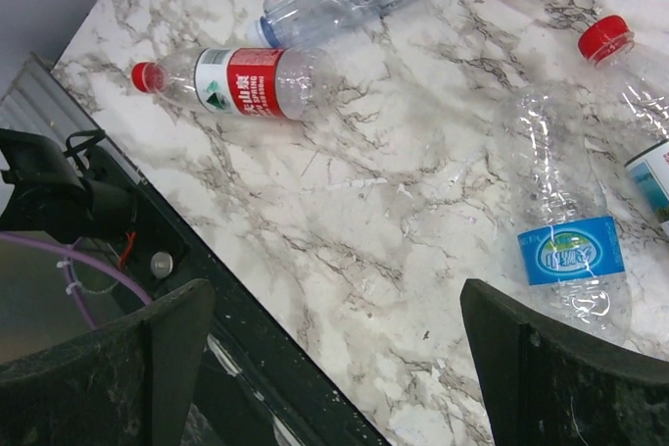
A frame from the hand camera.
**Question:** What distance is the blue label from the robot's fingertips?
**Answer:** around 20.3 centimeters

